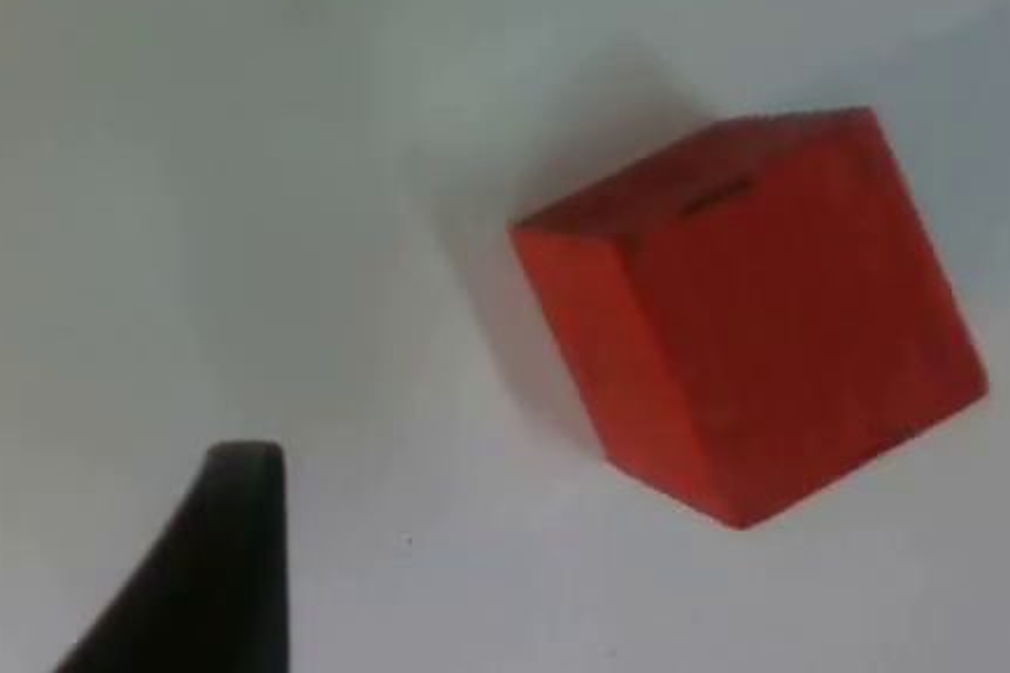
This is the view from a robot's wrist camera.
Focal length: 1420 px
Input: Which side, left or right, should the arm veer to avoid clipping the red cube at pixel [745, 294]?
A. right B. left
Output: B. left
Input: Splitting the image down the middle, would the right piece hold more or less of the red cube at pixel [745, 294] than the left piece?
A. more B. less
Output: A. more
